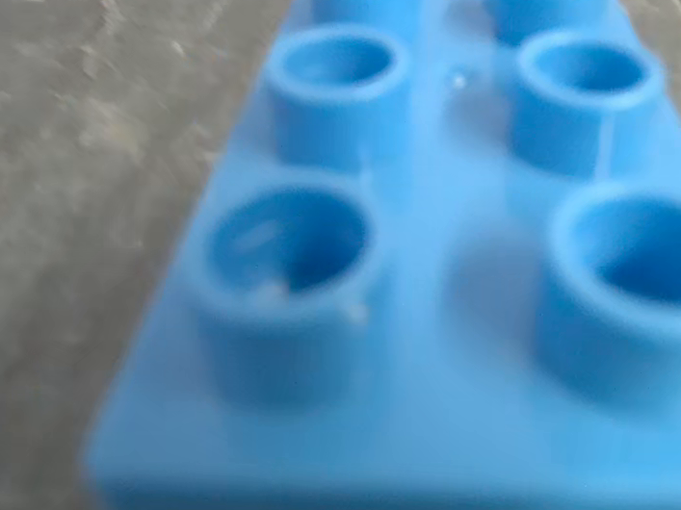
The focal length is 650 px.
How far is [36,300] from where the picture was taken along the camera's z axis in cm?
14.9

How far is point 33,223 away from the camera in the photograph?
16.0 cm

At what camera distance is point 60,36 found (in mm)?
196

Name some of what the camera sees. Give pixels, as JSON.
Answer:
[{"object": "oblong light blue brick", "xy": [469, 220]}]

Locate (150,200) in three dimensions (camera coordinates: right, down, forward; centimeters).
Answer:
(-4.4, -1.3, 16.3)

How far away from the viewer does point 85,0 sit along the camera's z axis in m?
0.205

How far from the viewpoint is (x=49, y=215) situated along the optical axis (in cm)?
16.1

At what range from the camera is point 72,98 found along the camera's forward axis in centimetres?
18.2

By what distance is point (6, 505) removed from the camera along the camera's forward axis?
0.420 feet

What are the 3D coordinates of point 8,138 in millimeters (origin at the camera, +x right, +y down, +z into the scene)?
(-82, -29, 174)

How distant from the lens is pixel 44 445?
0.438 ft
